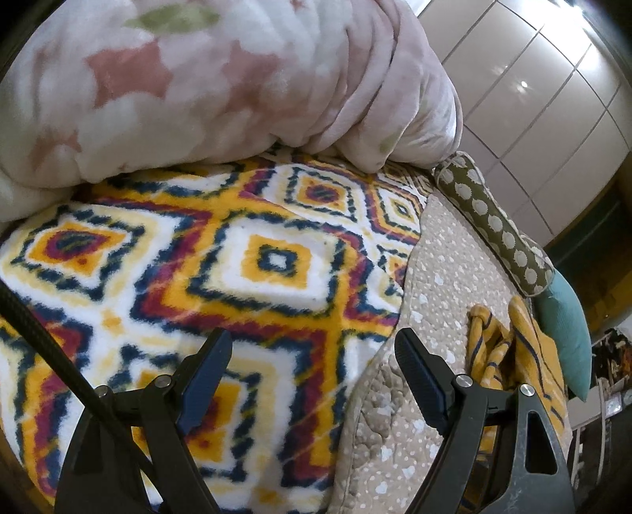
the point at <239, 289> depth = 0.15 m
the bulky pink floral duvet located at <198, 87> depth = 0.11 m
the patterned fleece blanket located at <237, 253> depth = 0.16 m
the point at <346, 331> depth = 0.17 m
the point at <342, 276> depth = 0.19 m
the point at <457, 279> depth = 0.29 m
